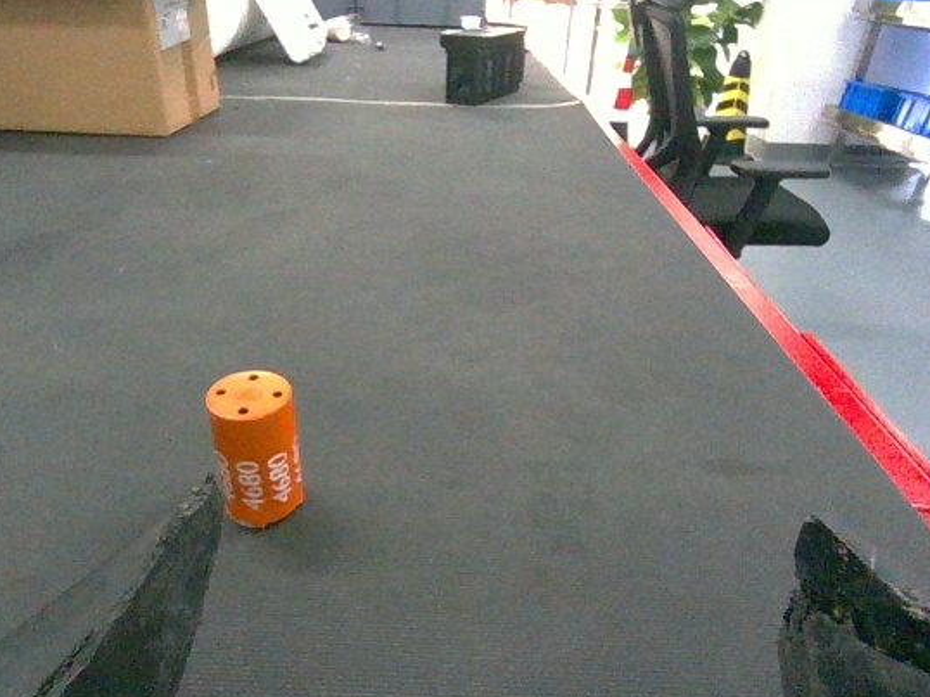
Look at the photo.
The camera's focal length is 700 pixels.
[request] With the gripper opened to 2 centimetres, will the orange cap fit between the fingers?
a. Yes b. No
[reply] b. No
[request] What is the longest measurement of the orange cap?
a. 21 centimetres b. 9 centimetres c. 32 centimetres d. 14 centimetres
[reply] b. 9 centimetres
